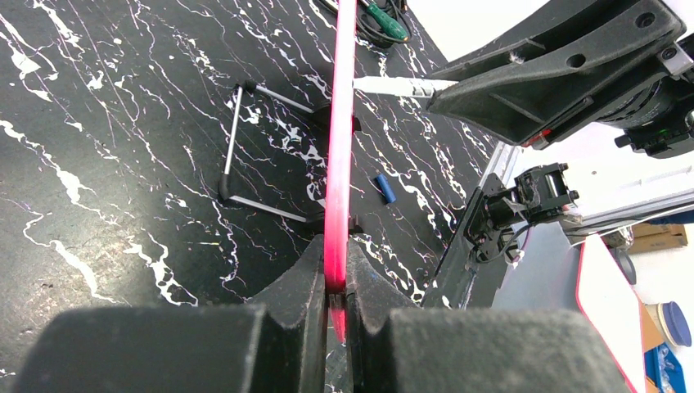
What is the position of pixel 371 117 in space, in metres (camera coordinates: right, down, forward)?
(0.048, -0.126, 0.542)

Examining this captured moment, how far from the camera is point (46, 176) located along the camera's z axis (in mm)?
270

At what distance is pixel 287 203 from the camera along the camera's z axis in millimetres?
397

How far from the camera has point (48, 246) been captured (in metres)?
0.257

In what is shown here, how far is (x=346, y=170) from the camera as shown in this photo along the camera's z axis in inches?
3.85

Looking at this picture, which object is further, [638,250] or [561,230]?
[638,250]

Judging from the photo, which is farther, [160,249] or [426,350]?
[160,249]

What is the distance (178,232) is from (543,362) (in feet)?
1.079

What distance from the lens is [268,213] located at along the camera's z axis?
1.238 feet

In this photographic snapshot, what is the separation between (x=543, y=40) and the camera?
0.673 feet

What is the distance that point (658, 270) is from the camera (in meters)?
2.407

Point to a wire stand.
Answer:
[230, 151]

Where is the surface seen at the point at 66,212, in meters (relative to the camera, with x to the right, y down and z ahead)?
(-0.212, 0.010, 0.270)

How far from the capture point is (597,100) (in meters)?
0.215

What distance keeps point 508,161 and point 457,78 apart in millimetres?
643

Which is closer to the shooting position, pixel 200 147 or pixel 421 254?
pixel 200 147

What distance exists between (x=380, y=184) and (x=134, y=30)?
33.6cm

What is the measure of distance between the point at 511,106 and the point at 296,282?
0.617ft
